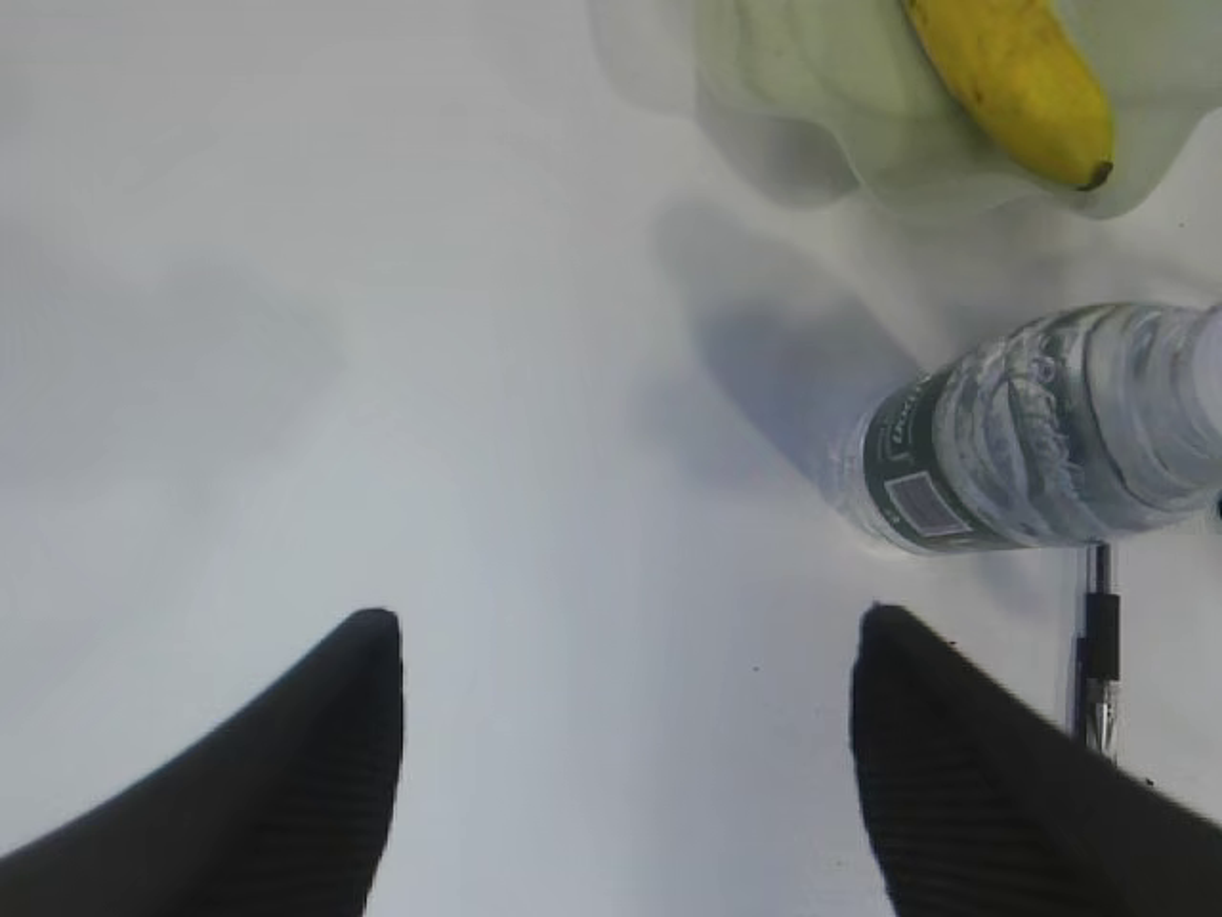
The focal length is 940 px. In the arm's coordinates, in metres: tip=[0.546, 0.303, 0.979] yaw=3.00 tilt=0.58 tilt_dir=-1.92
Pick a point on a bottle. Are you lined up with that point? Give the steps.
Bottle: pixel (1072, 430)
Spot straight below the gripper: (538, 641)
Gap right in the picture ≈ 0.113 m
Gap up in the picture ≈ 0.050 m
Picture right, in the arm's axes = (cos(yaw), sin(yaw)) = (cos(3.00), sin(3.00)) = (-0.990, 0.141)
Picture up, in the arm's axes = (-sin(yaw), cos(yaw)) = (-0.141, -0.990)
Move = gap right × picture right + gap up × picture up = 0.113 × (-0.990, 0.141) + 0.050 × (-0.141, -0.990) = (-0.119, -0.034) m
New position = tip + move = (0.546, 0.303) + (-0.119, -0.034) = (0.427, 0.269) m
Distance to move = √((-0.119)² + (-0.034)²) = 0.124 m
Lined up (within 0.02 m)? 0.124 ≥ 0.02, so no
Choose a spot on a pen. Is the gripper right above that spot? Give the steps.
Pen: pixel (1100, 635)
Spot straight below the gripper: (538, 641)
Gap right in the picture ≈ 0.197 m
Gap up in the picture ≈ 0.004 m
Picture right, in the arm's axes = (cos(yaw), sin(yaw)) = (cos(3.00), sin(3.00)) = (-0.990, 0.141)
Picture up, in the arm's axes = (-sin(yaw), cos(yaw)) = (-0.141, -0.990)
Move = gap right × picture right + gap up × picture up = 0.197 × (-0.990, 0.141) + 0.004 × (-0.141, -0.990) = (-0.196, 0.024) m
New position = tip + move = (0.546, 0.303) + (-0.196, 0.024) = (0.350, 0.327) m
Distance to move = √((-0.196)² + 0.024²) = 0.197 m
Lined up (within 0.02 m)? 0.197 ≥ 0.02, so no
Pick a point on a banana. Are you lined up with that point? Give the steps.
Banana: pixel (1003, 56)
Spot straight below the gripper: (538, 641)
Gap right in the picture ≈ 0.155 m
Gap up in the picture ≈ 0.202 m
Picture right, in the arm's axes = (cos(yaw), sin(yaw)) = (cos(3.00), sin(3.00)) = (-0.990, 0.141)
Picture up, in the arm's axes = (-sin(yaw), cos(yaw)) = (-0.141, -0.990)
Move = gap right × picture right + gap up × picture up = 0.155 × (-0.990, 0.141) + 0.202 × (-0.141, -0.990) = (-0.182, -0.178) m
New position = tip + move = (0.546, 0.303) + (-0.182, -0.178) = (0.364, 0.125) m
Distance to move = √((-0.182)² + (-0.178)²) = 0.255 m
Lined up (within 0.02 m)? 0.255 ≥ 0.02, so no
